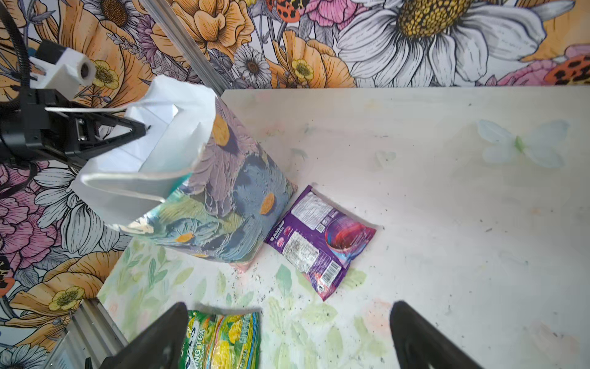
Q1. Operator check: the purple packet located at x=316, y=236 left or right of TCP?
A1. Right.

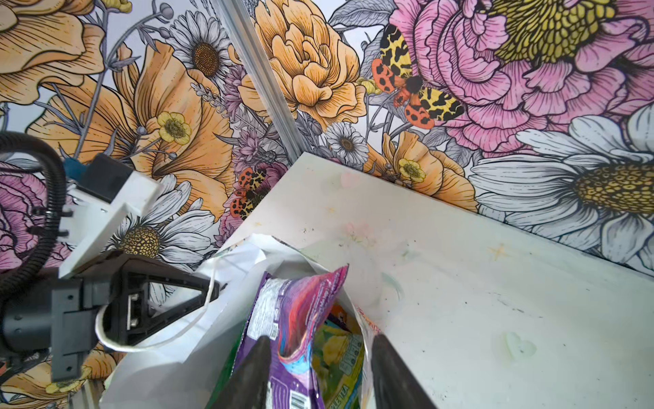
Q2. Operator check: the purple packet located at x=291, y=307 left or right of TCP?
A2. Left.

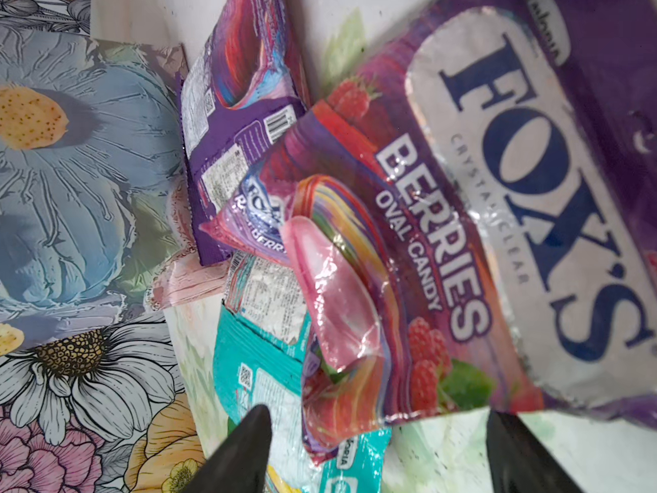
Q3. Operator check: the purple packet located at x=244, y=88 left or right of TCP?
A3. Left.

